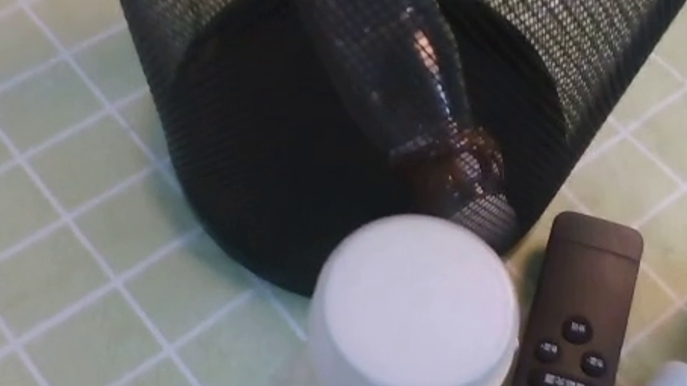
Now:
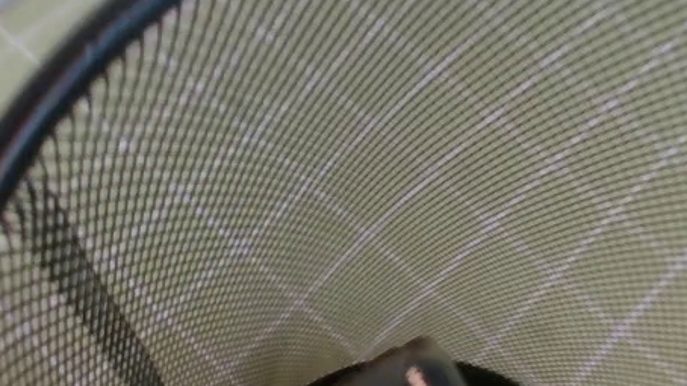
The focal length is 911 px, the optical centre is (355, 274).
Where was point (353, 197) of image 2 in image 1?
out of view
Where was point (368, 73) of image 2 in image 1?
out of view
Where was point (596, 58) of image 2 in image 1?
out of view
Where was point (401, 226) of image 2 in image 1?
out of view
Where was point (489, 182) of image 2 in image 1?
out of view
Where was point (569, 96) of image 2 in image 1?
out of view
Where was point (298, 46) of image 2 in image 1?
out of view
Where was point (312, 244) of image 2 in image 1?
out of view
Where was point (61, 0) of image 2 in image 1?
out of view
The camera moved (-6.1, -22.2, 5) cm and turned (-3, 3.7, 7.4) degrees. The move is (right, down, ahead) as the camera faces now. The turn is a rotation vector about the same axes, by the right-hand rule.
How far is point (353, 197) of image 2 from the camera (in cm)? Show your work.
In image 1: out of view, so can't triangulate
Depth ≈ 46.6 cm
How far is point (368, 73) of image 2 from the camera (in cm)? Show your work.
In image 1: out of view, so can't triangulate
Depth ≈ 49.6 cm
